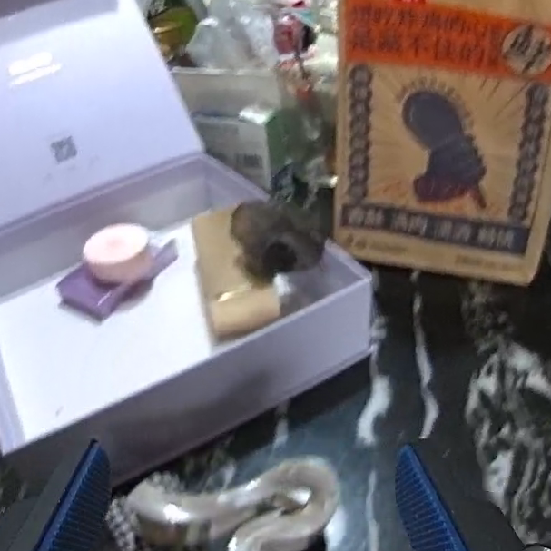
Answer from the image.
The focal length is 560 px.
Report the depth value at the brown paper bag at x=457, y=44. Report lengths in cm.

around 29.7 centimeters

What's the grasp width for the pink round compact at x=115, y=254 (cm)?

around 5.0 centimeters

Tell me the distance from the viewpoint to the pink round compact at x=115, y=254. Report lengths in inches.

around 15.5 inches

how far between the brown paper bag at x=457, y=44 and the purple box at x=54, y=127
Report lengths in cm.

around 31.6 centimeters

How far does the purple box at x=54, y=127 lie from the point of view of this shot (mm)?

around 427 millimeters

